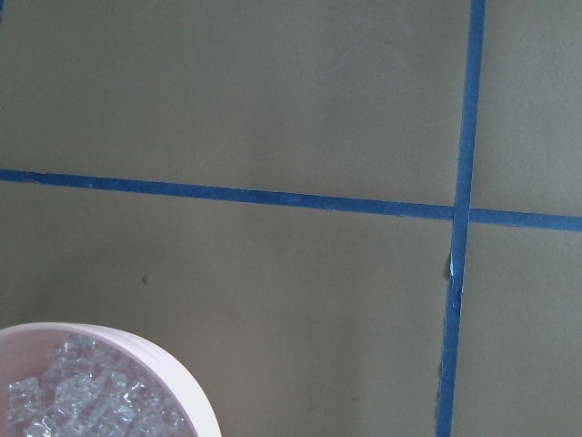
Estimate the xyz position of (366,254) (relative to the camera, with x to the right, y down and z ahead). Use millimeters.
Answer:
(55, 27, 309)

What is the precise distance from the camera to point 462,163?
30.4cm

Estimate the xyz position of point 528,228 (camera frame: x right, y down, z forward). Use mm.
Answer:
(166, 8, 295)

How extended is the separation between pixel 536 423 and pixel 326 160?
234 millimetres

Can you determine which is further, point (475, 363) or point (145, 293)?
point (145, 293)

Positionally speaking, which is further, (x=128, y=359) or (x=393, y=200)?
(x=393, y=200)

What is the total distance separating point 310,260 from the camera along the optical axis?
31.4cm

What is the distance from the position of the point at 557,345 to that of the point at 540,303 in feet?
0.099

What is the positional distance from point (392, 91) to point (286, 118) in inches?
3.21

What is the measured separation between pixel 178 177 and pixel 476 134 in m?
0.227

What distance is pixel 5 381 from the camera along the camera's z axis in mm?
288

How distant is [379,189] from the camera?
0.311m

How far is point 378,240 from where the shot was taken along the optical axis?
308mm

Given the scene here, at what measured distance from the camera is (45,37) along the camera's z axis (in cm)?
35.9

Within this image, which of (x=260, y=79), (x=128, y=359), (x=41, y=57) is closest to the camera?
(x=128, y=359)

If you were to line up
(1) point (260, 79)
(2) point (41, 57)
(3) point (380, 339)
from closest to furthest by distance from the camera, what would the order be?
(3) point (380, 339), (1) point (260, 79), (2) point (41, 57)

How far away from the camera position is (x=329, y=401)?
1.003ft

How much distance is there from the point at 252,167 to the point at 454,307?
0.180 m

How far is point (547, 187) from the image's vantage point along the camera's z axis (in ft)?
0.967

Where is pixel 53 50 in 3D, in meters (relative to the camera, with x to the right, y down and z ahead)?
(-0.203, -0.142, 0.357)

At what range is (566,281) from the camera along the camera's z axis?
0.950ft

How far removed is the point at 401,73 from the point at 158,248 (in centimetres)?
22.9
